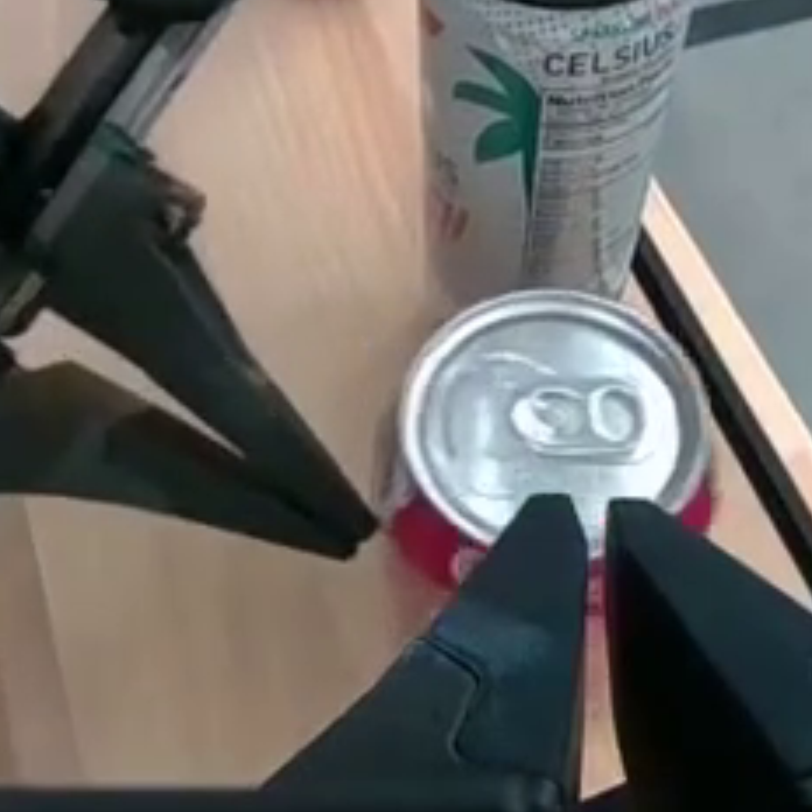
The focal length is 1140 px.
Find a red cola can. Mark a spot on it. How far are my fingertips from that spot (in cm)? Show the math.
Where the fingertips would meet: pixel (616, 553), depth ~ 10.9 cm
Red cola can: pixel (551, 404), depth ~ 20.2 cm
Ahead = object depth - fingertip depth = 20.2 - 10.9 = 9.3 cm
Right of the fingertips ~ -0.3 cm
Down from the fingertips ~ -1.1 cm
Straight-line distance = sqrt(ahead**2 + right**2 + down**2) = sqrt(9.3**2 + (-0.3)**2 + (-1.1)**2) = 9.4 cm
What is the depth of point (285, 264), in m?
0.366
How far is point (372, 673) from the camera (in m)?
0.298
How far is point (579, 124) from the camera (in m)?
0.235
